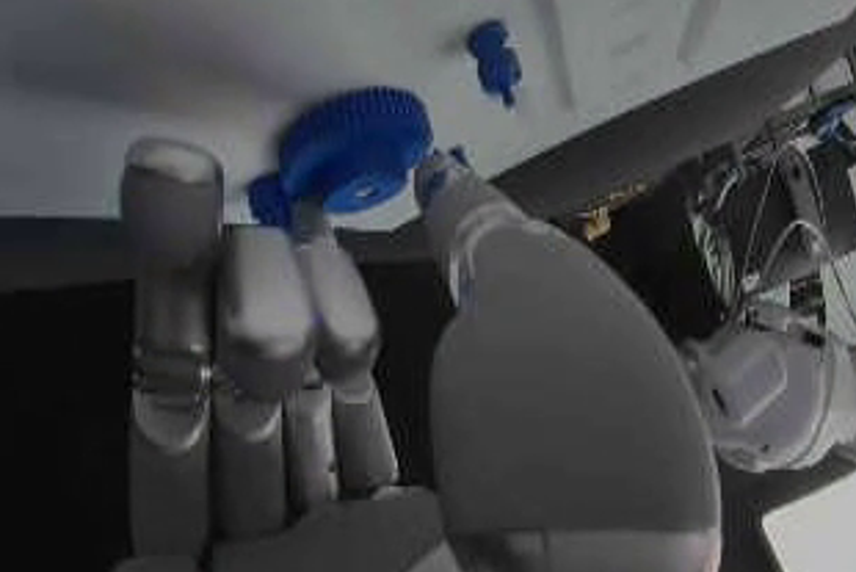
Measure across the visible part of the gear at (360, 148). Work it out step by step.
Actual size ≈ 5.9 cm
Opposite edges: (273, 166), (433, 134)
Size in the image = √((433 − 273)² + (166 − 134)²) = 163 px
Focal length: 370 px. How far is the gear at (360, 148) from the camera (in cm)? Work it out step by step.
Depth = focal length × actual size / size in the image = 370 × 5.9 / 163 = 13.4 cm
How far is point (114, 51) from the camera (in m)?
0.062
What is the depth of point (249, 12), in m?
0.072
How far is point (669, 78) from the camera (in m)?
0.168
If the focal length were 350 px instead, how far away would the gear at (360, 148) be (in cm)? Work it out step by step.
Depth = focal length × actual size / size in the image = 350 × 5.9 / 163 = 12.7 cm
